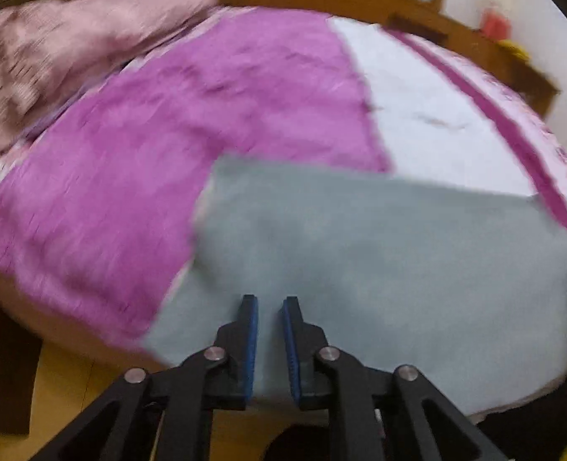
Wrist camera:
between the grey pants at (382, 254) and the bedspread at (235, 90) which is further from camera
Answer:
The bedspread
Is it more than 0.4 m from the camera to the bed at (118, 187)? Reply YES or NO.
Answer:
NO
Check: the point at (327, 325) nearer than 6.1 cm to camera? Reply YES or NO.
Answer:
NO
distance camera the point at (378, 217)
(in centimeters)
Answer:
15.4 cm
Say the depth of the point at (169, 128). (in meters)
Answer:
0.215 m
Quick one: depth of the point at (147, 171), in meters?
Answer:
0.173 m
